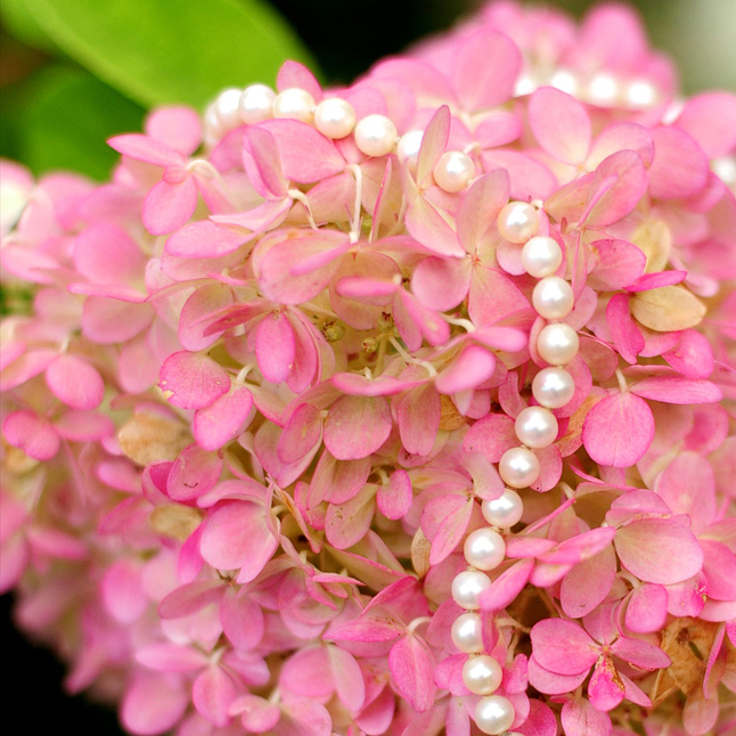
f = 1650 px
Need the closer of the green leaf at (x=74, y=122) and the pearl necklace to the camera.
(a) the green leaf (b) the pearl necklace
=> b
